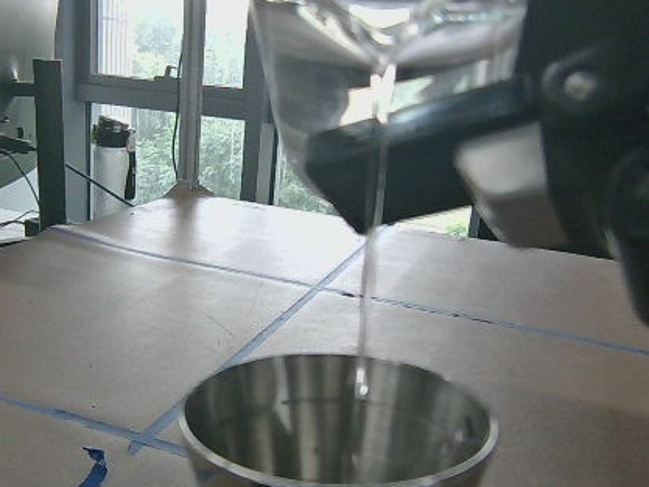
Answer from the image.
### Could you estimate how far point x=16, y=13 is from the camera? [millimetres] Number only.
1030

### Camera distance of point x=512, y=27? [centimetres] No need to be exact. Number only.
15

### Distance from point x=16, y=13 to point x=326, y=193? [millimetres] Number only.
1010

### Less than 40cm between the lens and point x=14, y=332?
nope

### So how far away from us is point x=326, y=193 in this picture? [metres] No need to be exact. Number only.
0.18

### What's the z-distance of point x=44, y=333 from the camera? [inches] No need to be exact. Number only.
26

